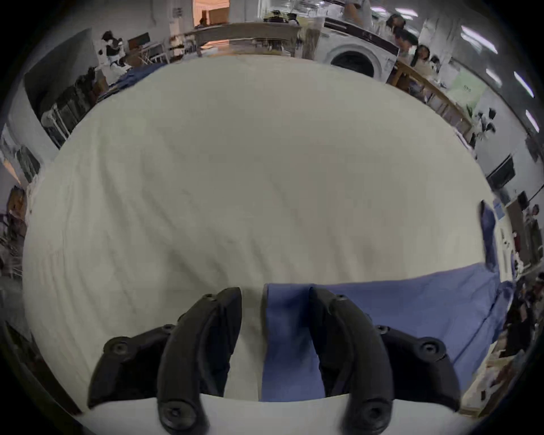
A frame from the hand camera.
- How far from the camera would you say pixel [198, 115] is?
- 18.1 centimetres
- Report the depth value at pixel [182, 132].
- 16.4 centimetres
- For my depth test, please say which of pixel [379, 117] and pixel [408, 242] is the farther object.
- pixel [379, 117]
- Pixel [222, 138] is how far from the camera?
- 16.1 centimetres
